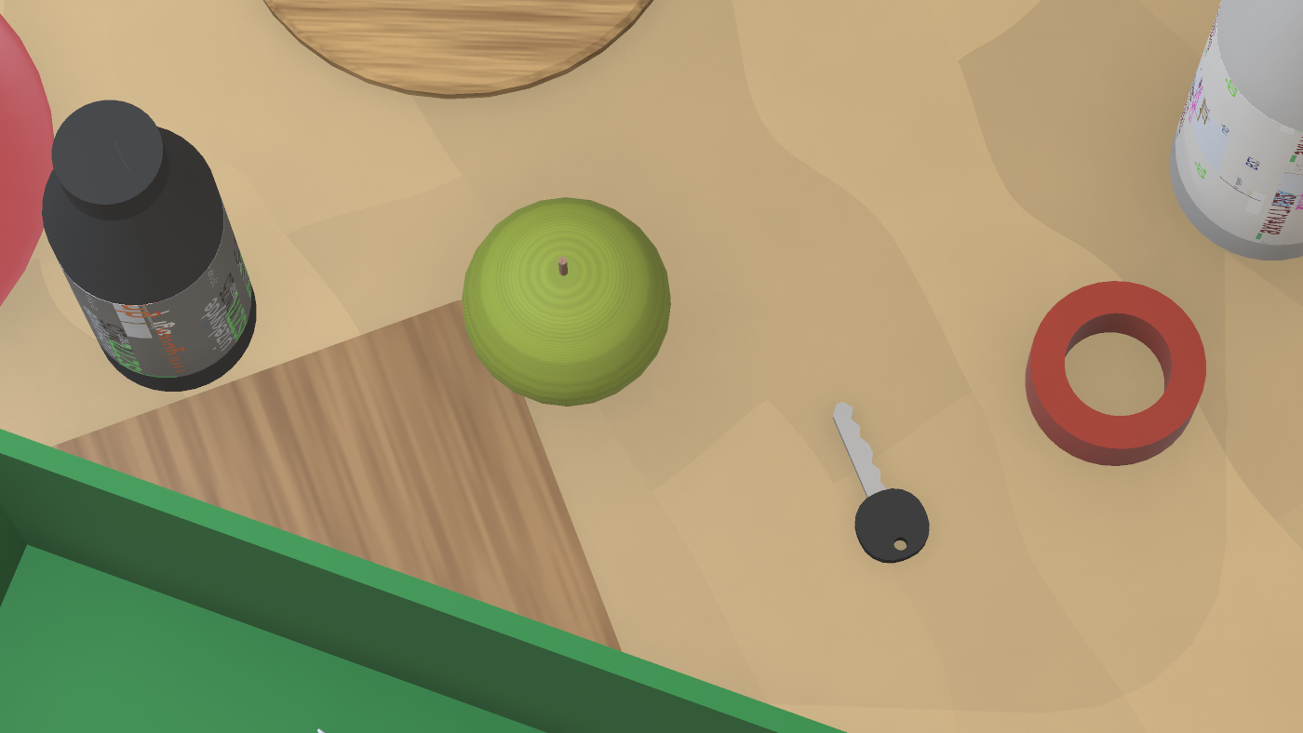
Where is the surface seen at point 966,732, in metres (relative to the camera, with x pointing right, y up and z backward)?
(0.093, -0.108, -1.120)

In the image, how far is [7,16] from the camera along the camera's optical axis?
1.190 m

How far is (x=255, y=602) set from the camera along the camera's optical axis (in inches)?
42.95

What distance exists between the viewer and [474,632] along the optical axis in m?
1.018

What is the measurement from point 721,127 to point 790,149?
2.2 centimetres

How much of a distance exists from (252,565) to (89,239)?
0.100 m

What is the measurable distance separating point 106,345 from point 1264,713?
0.359 m

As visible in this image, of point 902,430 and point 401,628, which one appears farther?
point 902,430

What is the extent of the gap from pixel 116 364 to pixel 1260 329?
1.134ft

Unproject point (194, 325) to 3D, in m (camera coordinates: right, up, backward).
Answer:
(-0.132, 0.012, -1.102)

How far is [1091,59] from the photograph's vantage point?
3.878ft

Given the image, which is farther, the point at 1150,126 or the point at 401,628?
the point at 1150,126

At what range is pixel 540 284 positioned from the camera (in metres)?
1.102

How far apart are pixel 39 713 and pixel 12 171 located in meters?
0.167

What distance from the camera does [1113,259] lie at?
1.163m

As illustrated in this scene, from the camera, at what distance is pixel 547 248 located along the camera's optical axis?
1.105 meters

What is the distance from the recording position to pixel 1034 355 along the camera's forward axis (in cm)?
113.4

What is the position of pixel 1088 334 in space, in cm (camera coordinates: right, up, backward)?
(13.2, 1.0, -115.3)

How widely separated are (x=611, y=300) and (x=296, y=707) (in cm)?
15.2

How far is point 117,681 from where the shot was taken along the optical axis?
1.123 meters
